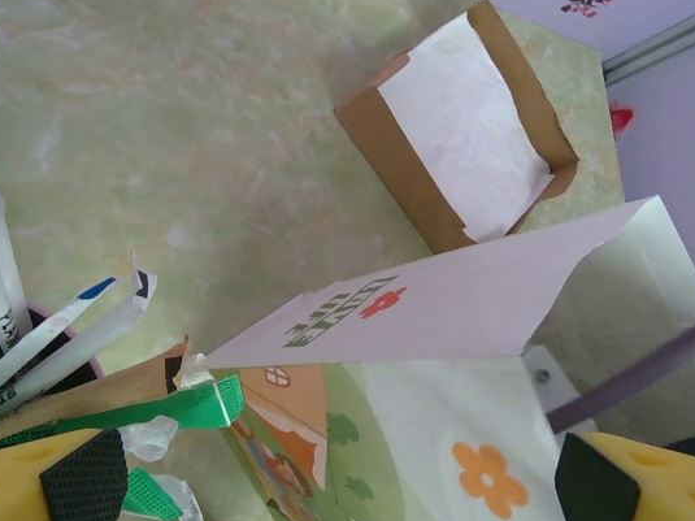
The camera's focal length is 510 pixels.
depth of the spot at column 11, row 325
[inches] Return JSON.
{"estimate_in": 6.2}
Please tell me the depth of the spot at column 594, row 315 as seen from the camera. [inches] Return JSON.
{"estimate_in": 9.4}
Give me the depth of the spot at column 225, row 309. [inches] Return JSON.
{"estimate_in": 14.4}
From this vantage point, how far off is the spot at column 208, row 495 (inches)? Return JSON.
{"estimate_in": 13.2}
